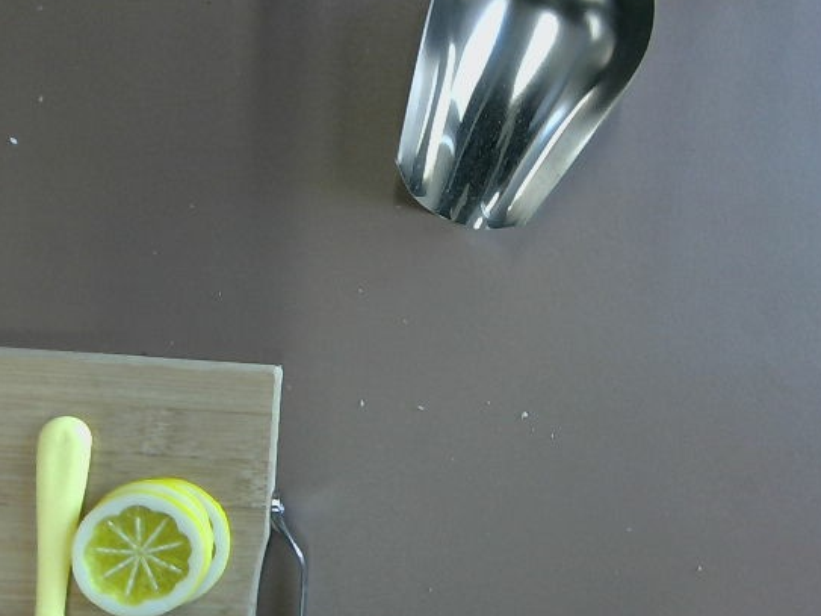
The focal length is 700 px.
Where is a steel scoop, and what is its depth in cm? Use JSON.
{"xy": [529, 61], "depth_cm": 32.2}
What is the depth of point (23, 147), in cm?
32.9
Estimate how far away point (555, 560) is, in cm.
35.1
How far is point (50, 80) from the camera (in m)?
0.329
